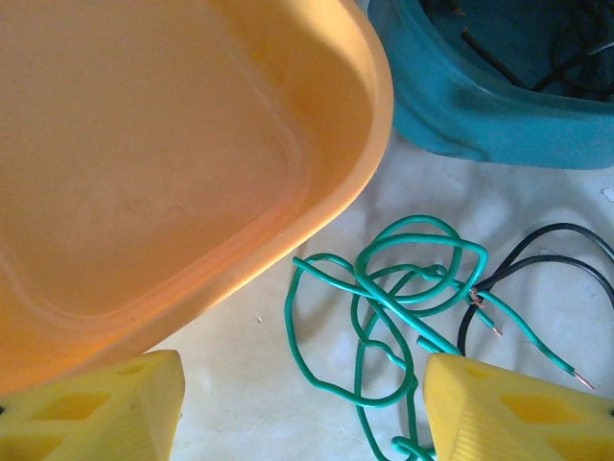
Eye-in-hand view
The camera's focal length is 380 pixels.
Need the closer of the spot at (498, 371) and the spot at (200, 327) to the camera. the spot at (498, 371)
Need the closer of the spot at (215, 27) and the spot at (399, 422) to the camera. the spot at (399, 422)
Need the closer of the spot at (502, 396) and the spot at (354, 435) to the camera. the spot at (502, 396)
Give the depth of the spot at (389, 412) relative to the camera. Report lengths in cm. 15.1 centimeters
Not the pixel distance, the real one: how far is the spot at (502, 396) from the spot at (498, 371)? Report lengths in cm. 1.0 centimeters
